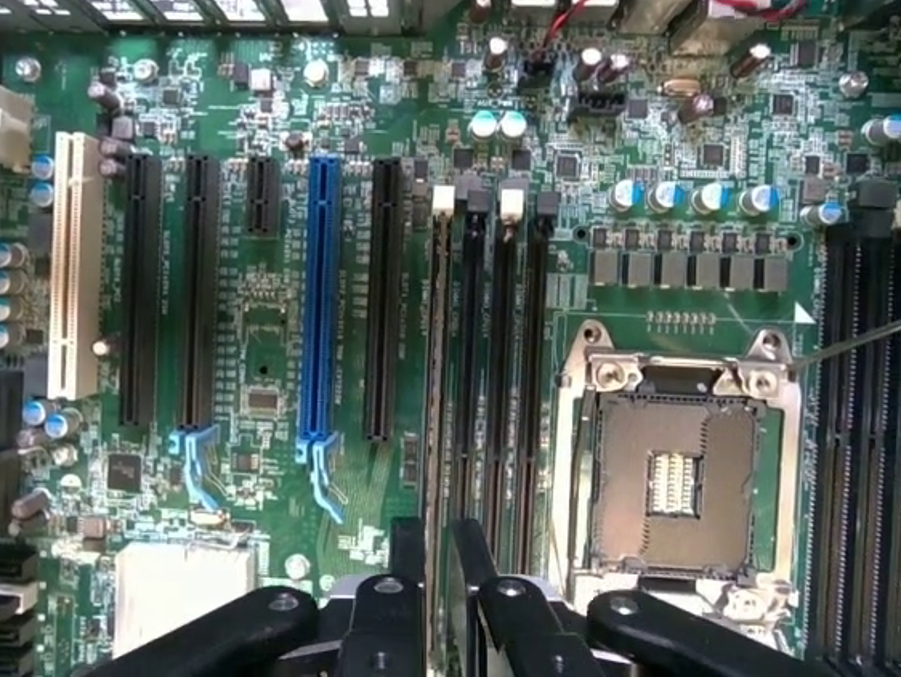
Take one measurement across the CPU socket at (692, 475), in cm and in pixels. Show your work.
True size ~ 7.7 cm
Edges: (555, 469), (797, 480)
Size in pixels = sqrt((797 - 555)**2 + (480 - 469)**2) = 242 px
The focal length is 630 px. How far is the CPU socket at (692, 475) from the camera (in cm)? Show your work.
Depth = focal length * true size / size in pixels = 630 * 7.7 / 242 = 20.0 cm
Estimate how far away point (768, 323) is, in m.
0.201
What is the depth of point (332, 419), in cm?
21.2
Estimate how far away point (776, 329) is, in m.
0.201
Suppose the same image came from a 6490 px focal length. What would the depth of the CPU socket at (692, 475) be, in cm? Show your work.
Depth = focal length * true size / size in pixels = 6490 * 7.7 / 242 = 206.5 cm
